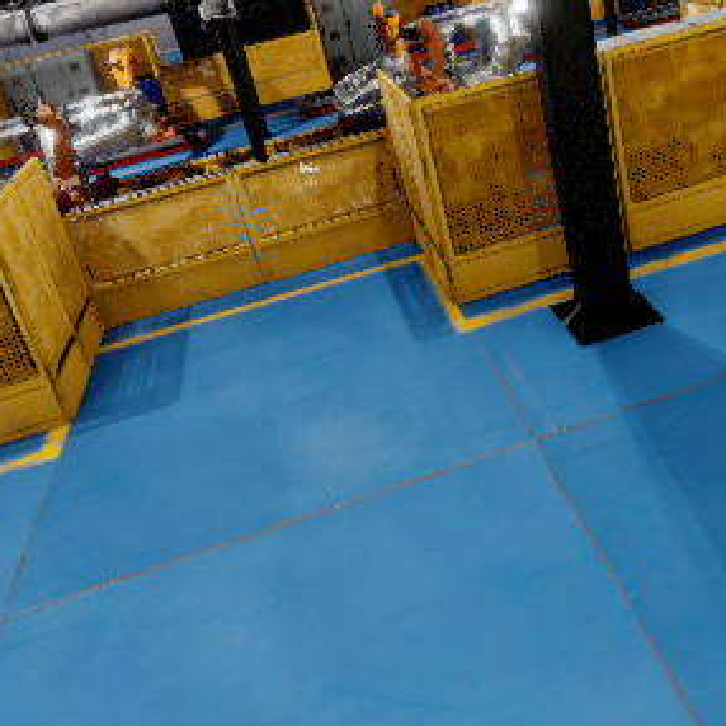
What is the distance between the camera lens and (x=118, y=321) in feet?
34.0

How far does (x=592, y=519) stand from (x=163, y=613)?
2.94 metres

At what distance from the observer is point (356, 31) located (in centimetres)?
2040

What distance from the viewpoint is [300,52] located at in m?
19.3

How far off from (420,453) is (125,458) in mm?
2770

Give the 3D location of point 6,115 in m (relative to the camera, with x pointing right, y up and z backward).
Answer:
(-8.96, 6.37, -20.62)

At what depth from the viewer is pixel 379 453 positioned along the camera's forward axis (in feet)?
22.6

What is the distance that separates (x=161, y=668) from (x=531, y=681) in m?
2.32

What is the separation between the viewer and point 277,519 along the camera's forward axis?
6581 mm

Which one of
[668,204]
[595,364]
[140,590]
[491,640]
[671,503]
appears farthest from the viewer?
[668,204]

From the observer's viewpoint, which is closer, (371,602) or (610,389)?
(371,602)

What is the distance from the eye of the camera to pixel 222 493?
23.0ft

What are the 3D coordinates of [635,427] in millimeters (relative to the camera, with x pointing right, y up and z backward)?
(2103, -453, -6289)

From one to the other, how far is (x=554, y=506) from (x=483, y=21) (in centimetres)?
1203

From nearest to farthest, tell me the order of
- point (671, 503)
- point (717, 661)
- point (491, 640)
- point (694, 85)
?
1. point (717, 661)
2. point (491, 640)
3. point (671, 503)
4. point (694, 85)

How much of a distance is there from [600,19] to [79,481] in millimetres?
17943

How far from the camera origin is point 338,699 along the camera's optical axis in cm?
515

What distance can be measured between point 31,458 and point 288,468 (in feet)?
8.96

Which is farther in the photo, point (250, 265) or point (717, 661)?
point (250, 265)

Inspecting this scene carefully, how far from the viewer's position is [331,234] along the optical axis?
1017 centimetres

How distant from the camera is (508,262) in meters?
8.49

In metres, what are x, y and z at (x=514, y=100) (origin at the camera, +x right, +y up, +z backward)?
(1.50, 2.62, -7.63)

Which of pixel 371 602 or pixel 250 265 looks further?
pixel 250 265
